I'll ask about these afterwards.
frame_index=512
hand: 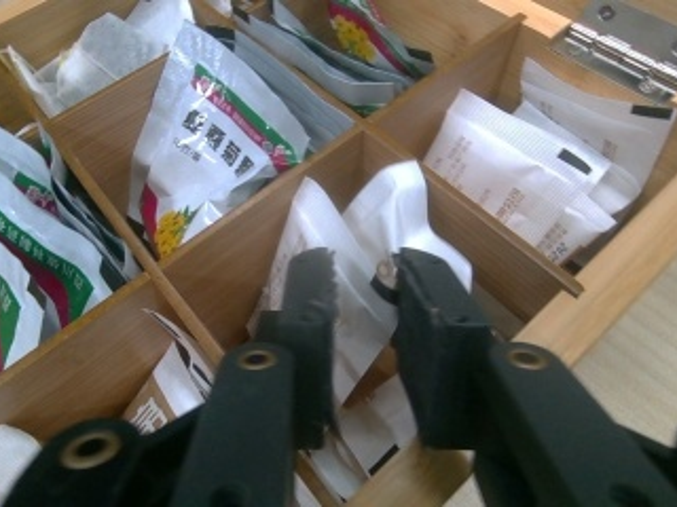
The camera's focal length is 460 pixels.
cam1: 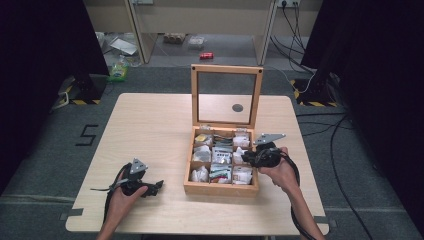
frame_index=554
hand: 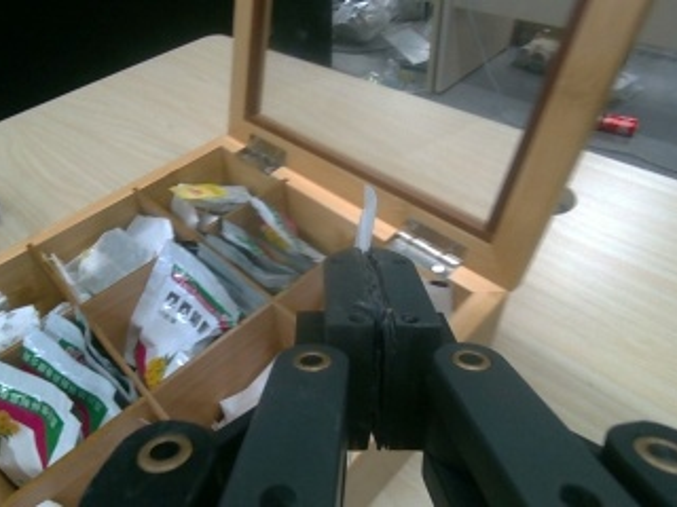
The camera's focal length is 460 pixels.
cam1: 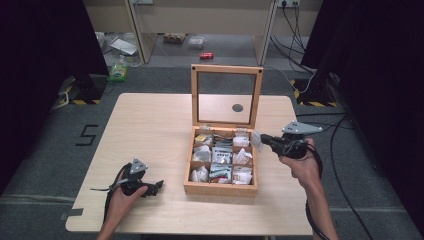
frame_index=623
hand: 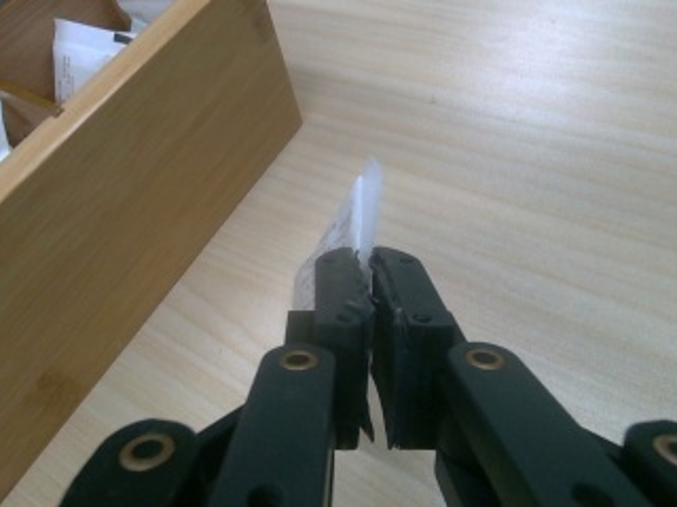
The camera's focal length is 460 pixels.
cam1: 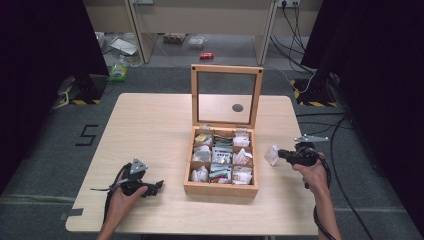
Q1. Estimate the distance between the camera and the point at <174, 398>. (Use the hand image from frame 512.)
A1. Approx. 5.0 in.

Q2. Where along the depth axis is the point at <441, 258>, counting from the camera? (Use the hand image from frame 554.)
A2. Approx. 9.3 in.

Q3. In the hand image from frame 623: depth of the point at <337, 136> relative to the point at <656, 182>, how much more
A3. Approx. 1.4 in.

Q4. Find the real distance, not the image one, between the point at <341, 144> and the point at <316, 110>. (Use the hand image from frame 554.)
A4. Approx. 1.2 in.

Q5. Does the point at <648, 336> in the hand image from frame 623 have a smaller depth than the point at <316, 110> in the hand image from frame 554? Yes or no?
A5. Yes.

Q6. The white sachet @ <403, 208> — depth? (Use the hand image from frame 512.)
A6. Approx. 4.0 in.

